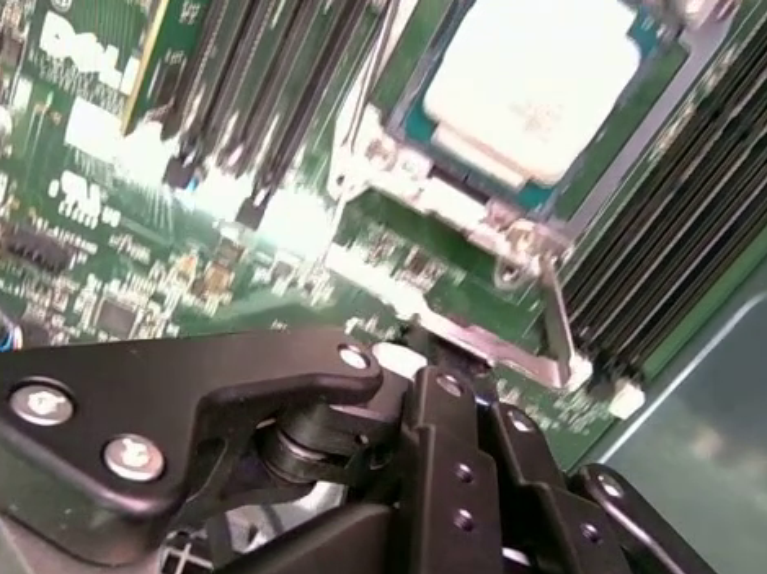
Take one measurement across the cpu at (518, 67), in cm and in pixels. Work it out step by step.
True span: about 4.3 cm
Opposite edges: (457, 33), (606, 115)
Span in the image = sqrt((606 - 457)^2 + (115 - 33)^2) = 170 px
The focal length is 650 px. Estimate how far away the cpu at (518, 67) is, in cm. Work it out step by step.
Depth = focal length * true span / span in the image = 650 * 4.3 / 170 = 16.4 cm
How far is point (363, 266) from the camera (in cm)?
19.7
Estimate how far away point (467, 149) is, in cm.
17.1
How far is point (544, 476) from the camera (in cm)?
11.3
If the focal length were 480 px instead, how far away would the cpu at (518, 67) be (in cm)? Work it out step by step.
Depth = focal length * true span / span in the image = 480 * 4.3 / 170 = 12.1 cm
